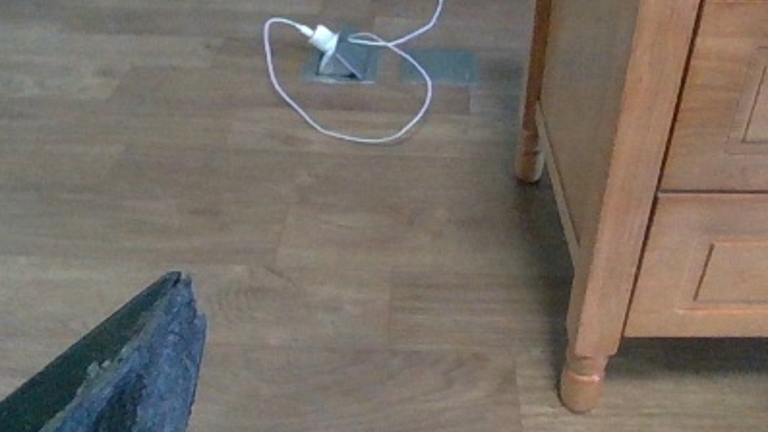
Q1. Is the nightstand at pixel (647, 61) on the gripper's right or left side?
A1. right

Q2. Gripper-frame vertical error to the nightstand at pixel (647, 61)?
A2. down by 0.116m

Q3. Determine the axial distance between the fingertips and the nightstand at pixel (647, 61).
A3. approximately 0.352m

